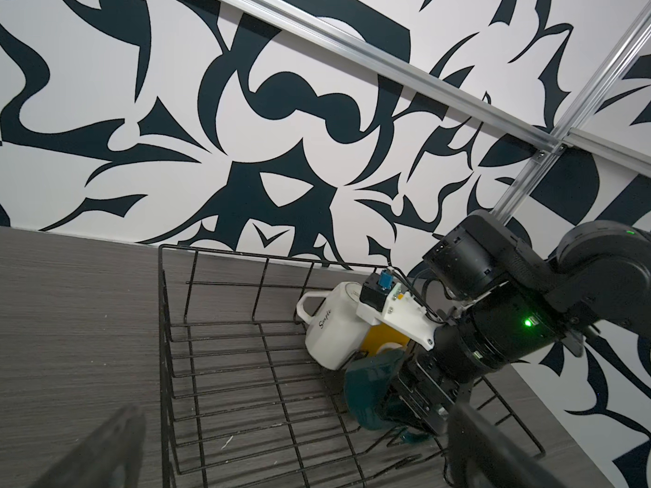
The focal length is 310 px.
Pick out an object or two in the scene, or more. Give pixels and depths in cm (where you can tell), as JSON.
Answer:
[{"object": "white mug", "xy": [332, 326], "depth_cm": 46.0}, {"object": "black wire dish rack", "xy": [166, 346]}, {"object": "teal faceted mug", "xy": [371, 389], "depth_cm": 39.4}, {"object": "yellow mug", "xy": [385, 338]}]

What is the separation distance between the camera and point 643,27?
0.703 metres

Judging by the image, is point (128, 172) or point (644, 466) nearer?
point (128, 172)

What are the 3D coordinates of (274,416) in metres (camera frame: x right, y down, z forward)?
(-0.070, 0.215, 0.413)

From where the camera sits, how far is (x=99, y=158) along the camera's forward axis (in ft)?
1.548

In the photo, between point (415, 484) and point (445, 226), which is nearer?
point (415, 484)

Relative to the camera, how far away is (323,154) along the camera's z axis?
624 millimetres

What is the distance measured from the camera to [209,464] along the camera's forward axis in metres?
0.328

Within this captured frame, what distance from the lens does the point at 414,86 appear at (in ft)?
1.894

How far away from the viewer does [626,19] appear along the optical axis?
70.2 cm

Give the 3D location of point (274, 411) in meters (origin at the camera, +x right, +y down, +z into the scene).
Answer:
(-0.070, 0.212, 0.417)

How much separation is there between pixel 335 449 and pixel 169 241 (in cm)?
45.2

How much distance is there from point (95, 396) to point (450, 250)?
0.410 meters

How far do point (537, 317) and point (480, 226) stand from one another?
83 mm

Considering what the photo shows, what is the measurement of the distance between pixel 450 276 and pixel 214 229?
47.0 centimetres

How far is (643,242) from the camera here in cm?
23.5

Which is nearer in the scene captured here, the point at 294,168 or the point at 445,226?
the point at 294,168

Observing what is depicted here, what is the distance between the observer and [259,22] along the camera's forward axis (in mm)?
461
